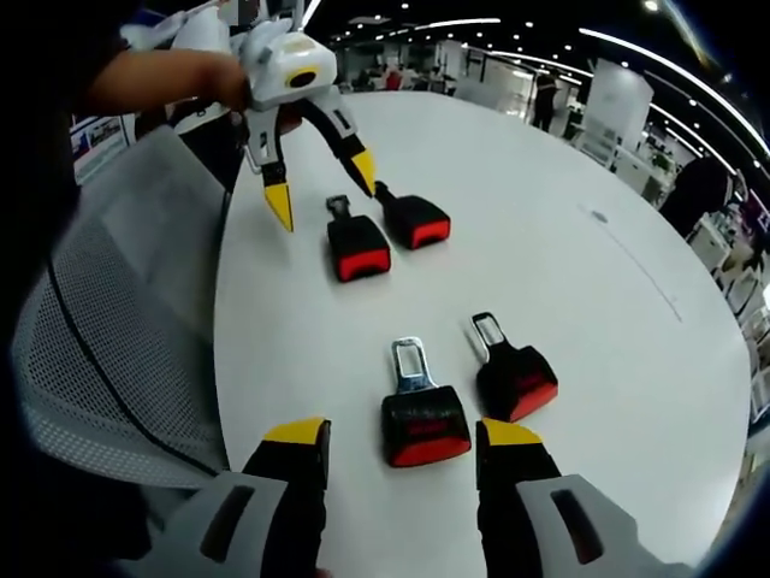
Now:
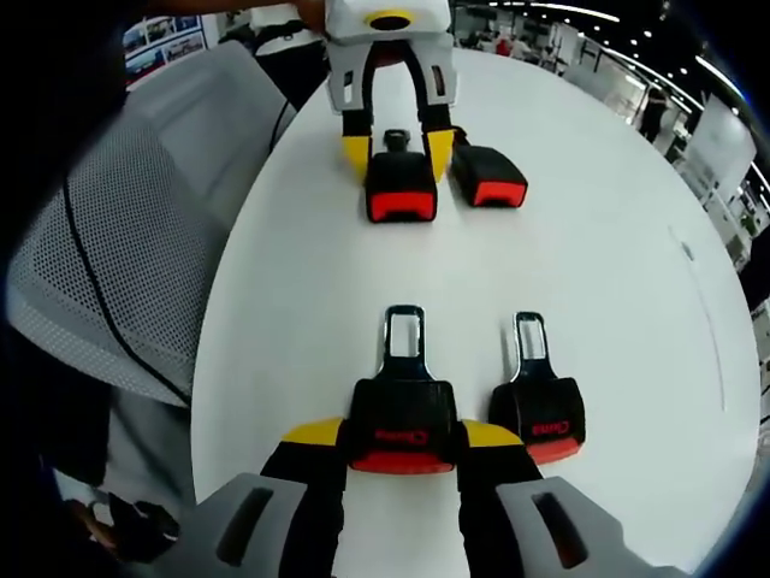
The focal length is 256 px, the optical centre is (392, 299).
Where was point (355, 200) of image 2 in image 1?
[319, 266]
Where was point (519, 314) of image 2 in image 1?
[474, 317]
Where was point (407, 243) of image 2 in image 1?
[372, 293]
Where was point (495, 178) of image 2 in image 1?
[423, 222]
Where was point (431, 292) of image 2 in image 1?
[404, 324]
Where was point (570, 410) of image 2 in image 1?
[539, 367]
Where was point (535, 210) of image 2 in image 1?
[462, 233]
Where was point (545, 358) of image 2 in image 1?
[504, 340]
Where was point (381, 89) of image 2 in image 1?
[300, 156]
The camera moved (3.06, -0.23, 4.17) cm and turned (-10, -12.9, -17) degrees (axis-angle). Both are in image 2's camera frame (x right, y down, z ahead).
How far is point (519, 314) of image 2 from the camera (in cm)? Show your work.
Match in image 1: (474, 317)
Lens distortion: too large to triangulate
Depth by eye ≈ 14.7 cm
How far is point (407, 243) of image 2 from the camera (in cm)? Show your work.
Match in image 1: (372, 293)
Lens distortion: small
With the camera's turn undone = (372, 293) rotated by (10, 12.9, 17) degrees = (439, 251)
Disparity in x = 439 - 407 = 32 px
Pixels from centre = 439 - 392 = 47 px
Depth = (focal length * move right - pixels from centre * move ahead) / disparity = (256 * 3.06 - 47 * 4.17) / 32 = (783.36 - 195.99) / 32 = 587.37 / 32 = 18.4 cm
